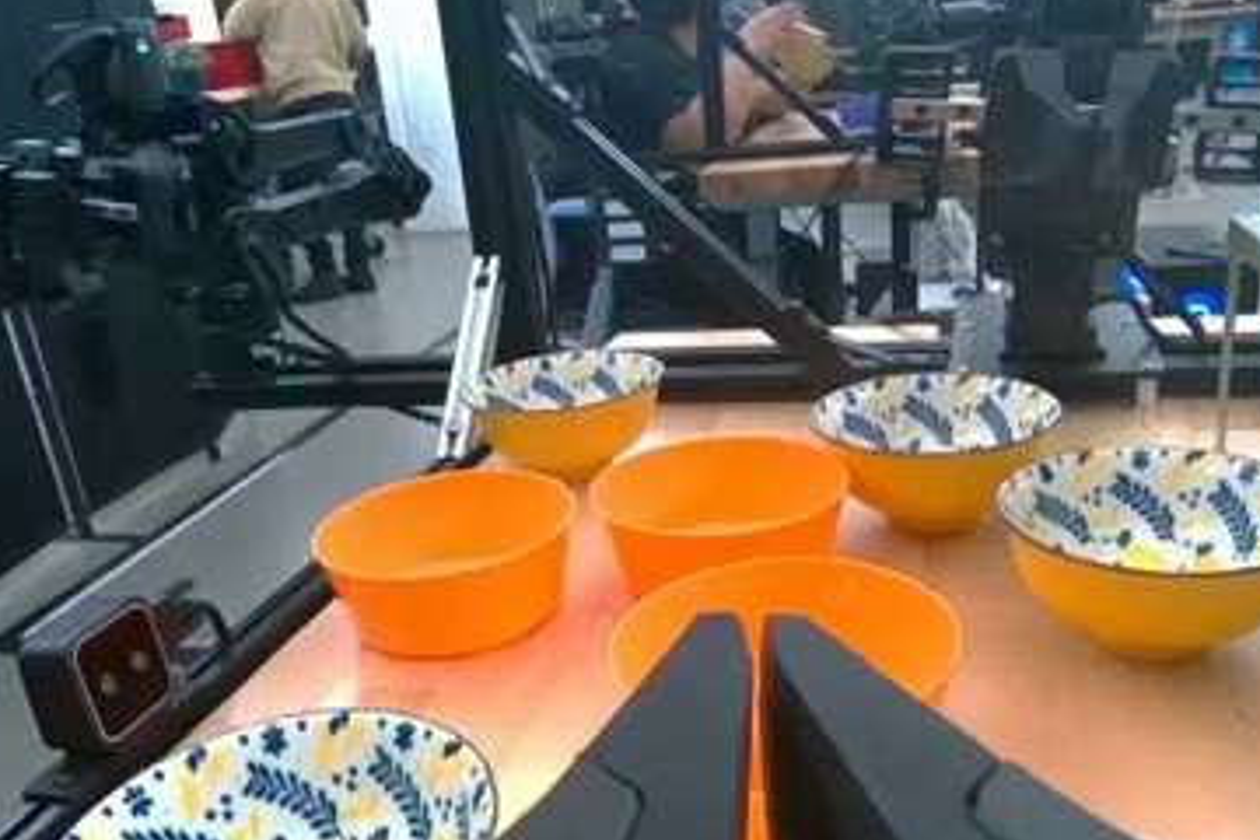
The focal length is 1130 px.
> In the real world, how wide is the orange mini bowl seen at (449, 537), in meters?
~0.102 m
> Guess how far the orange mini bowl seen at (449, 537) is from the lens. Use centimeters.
~58.6 cm
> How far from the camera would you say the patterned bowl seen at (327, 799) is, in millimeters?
~342 mm
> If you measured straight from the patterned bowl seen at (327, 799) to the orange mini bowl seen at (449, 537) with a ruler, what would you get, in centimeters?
~25.4 cm
